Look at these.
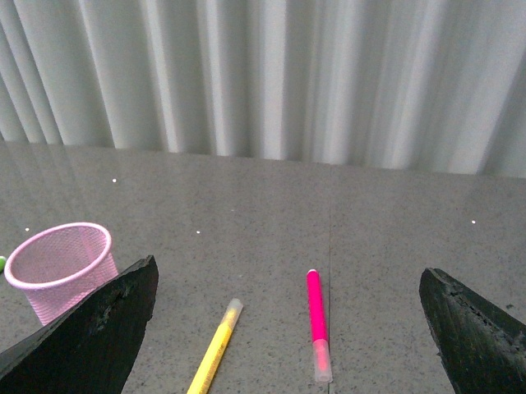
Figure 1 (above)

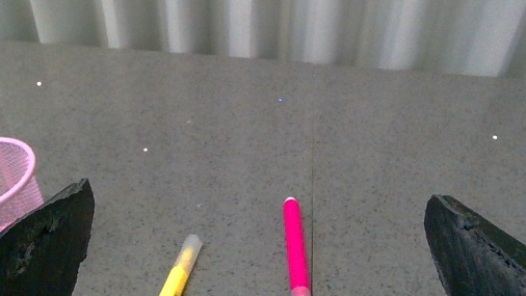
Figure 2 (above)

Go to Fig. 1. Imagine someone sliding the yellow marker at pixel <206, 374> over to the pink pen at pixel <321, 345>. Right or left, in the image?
Right
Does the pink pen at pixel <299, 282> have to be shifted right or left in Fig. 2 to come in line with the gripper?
Left
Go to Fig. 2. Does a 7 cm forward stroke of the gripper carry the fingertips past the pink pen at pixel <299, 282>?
No
